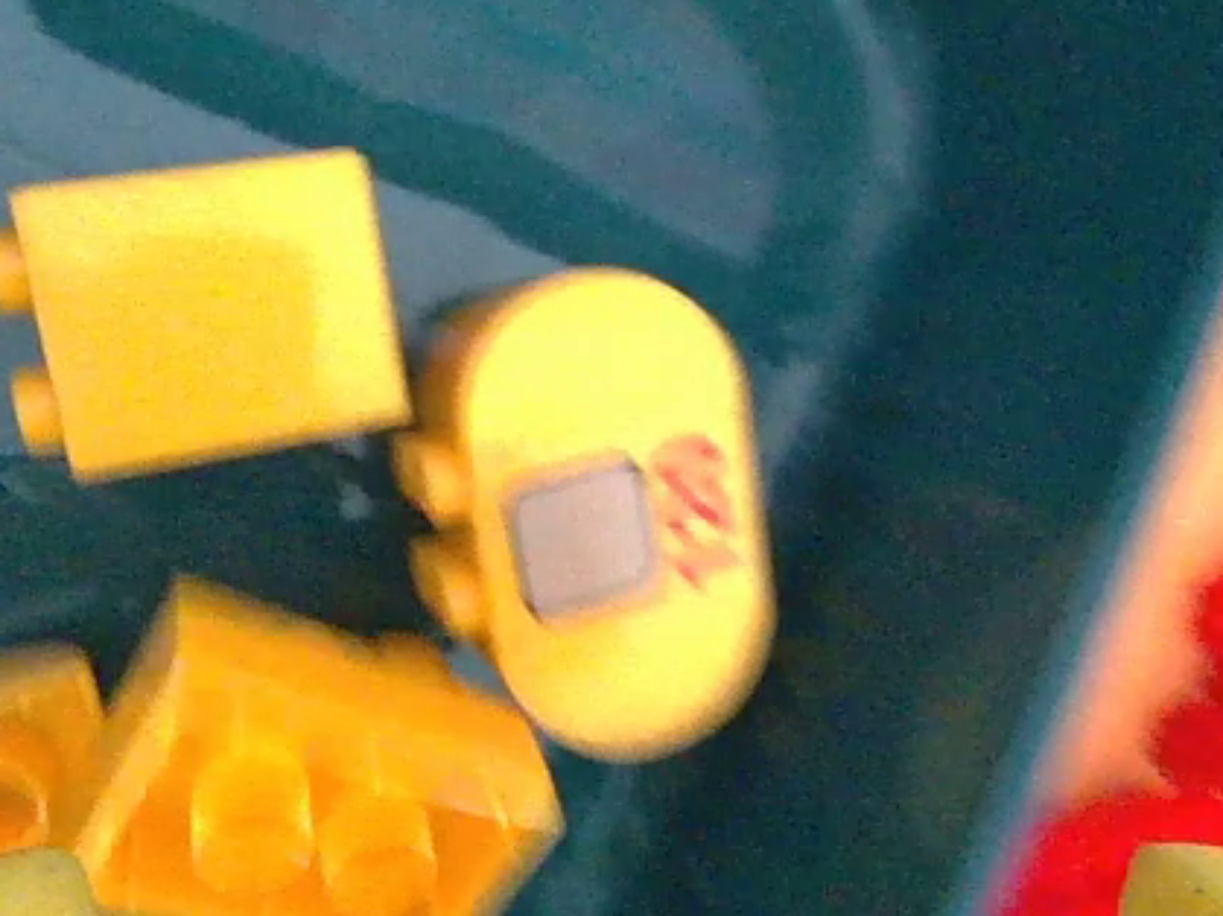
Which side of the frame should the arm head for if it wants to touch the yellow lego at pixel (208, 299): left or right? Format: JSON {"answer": "left"}
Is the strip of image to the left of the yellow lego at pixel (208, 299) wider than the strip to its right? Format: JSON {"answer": "no"}
